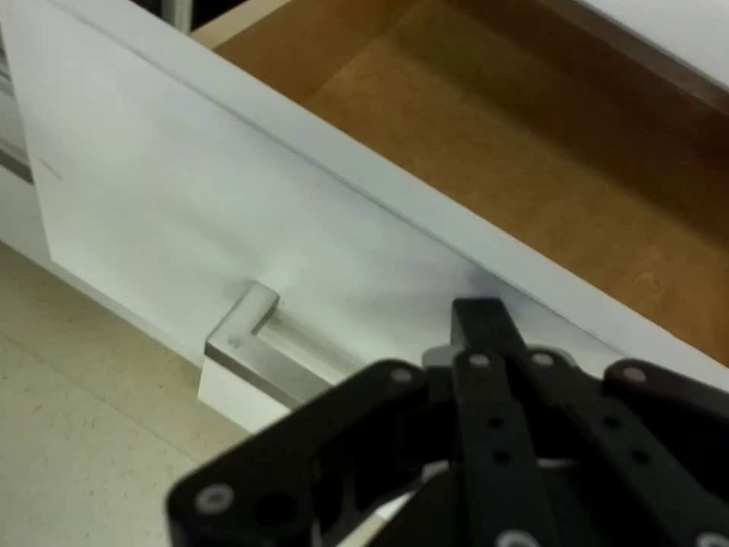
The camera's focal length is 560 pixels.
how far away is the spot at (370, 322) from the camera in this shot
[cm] 19.7 cm
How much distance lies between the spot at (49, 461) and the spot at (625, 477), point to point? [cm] 94.6 cm
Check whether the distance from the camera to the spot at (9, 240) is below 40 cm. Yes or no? No
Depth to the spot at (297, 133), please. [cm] 16.6 cm
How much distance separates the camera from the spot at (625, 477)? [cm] 8.2 cm
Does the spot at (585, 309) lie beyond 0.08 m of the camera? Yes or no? Yes
